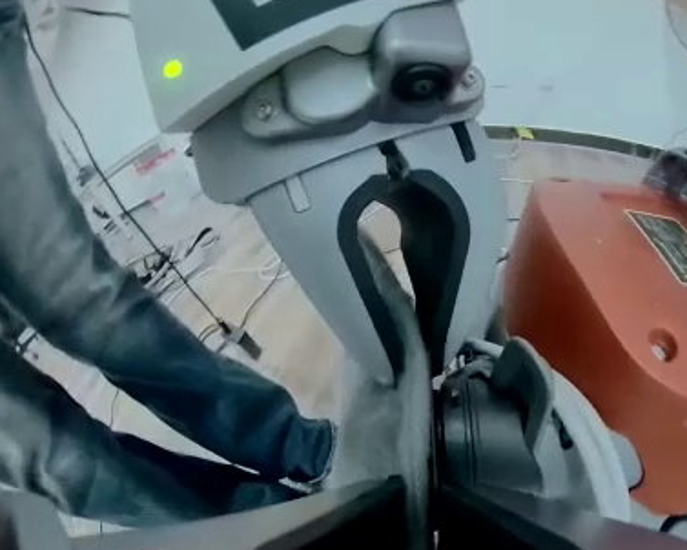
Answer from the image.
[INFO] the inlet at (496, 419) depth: 88 mm
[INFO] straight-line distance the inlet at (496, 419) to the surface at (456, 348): 38 mm
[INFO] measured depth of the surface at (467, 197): 101 mm
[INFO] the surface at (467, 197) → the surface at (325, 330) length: 644 mm
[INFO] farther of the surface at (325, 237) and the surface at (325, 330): the surface at (325, 330)
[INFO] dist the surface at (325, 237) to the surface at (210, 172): 45 mm
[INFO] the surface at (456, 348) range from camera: 115 mm
